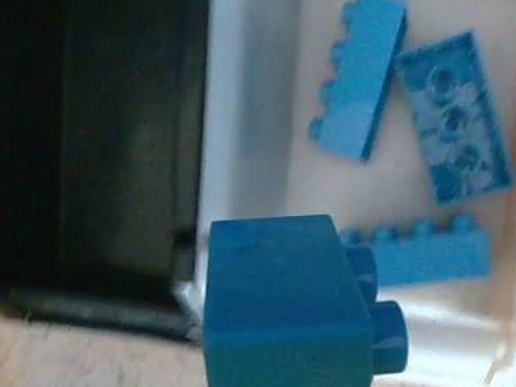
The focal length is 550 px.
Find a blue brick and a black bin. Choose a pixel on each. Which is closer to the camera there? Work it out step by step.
Blue brick: pixel (443, 77), depth ≈ 21.9 cm
Black bin: pixel (63, 13), depth ≈ 26.5 cm
Comparison: 21.9 < 26.5
Closer: blue brick
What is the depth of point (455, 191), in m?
0.222
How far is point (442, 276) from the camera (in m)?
0.216
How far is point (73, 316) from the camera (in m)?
0.247
